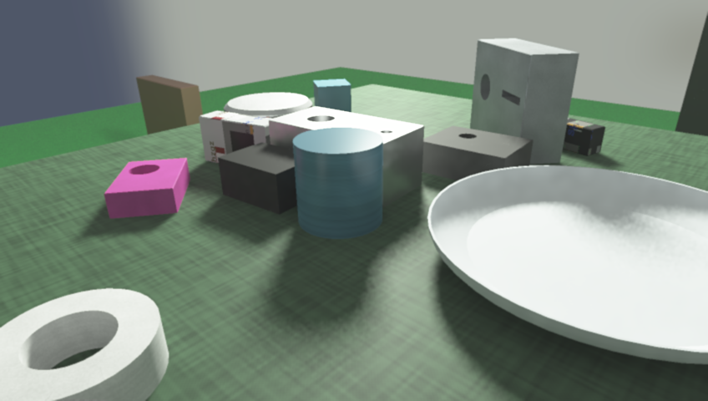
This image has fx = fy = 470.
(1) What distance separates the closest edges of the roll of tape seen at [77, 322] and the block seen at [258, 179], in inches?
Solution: 4.7
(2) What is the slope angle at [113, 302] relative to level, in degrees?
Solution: 0
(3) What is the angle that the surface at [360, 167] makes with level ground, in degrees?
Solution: 90
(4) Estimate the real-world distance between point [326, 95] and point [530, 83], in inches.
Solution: 9.0
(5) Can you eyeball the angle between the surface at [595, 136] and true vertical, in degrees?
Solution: 1
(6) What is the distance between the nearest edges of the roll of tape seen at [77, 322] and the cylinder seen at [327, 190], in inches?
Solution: 4.1
